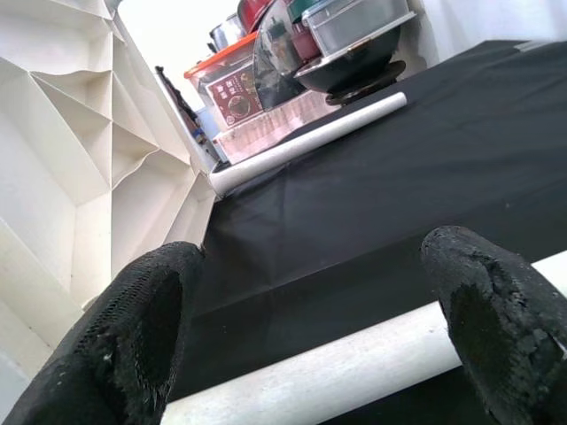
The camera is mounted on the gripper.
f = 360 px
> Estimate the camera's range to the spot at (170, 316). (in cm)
Somewhere near 7.6 centimeters.
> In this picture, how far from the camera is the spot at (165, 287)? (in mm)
Depth: 75 millimeters.
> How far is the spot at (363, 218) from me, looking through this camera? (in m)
Estimated at 0.359 meters.
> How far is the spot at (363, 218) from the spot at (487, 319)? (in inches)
Estimated: 11.5 inches.
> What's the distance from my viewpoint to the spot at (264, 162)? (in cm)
Looks like 63.0 centimeters.
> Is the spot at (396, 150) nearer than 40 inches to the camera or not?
yes
